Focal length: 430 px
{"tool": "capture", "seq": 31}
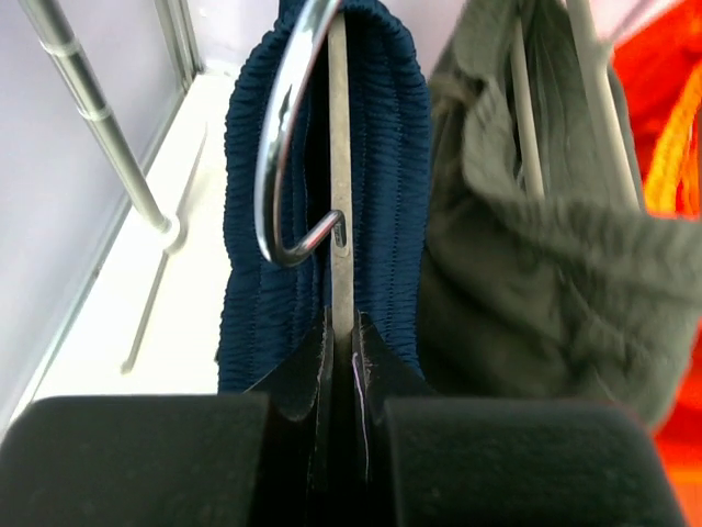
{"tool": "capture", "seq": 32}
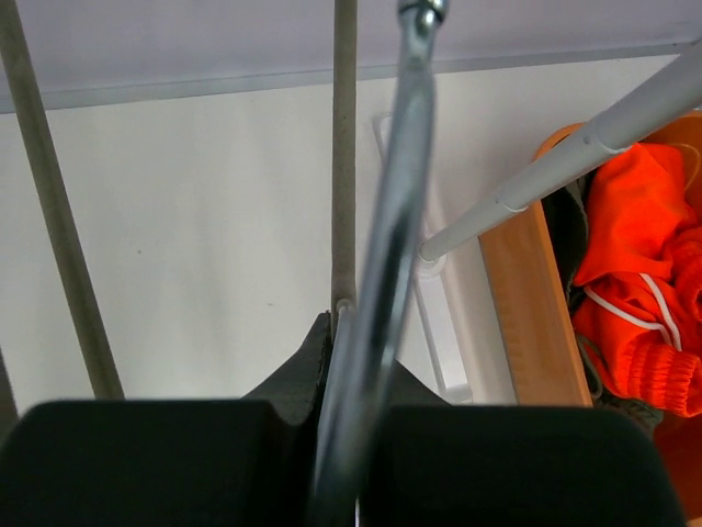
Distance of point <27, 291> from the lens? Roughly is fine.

~18 inches.

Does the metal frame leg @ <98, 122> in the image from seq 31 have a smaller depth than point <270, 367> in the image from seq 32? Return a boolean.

True

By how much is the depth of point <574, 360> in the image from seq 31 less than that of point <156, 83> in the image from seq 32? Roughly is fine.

13 inches.

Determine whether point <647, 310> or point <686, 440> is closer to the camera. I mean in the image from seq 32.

Point <647, 310>.

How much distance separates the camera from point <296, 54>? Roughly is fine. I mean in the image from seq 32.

~21 inches.

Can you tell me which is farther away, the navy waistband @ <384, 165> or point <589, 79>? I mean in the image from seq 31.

Point <589, 79>.

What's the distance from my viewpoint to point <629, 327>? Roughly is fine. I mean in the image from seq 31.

~6 inches.

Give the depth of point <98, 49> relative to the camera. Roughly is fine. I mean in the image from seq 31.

~18 inches.

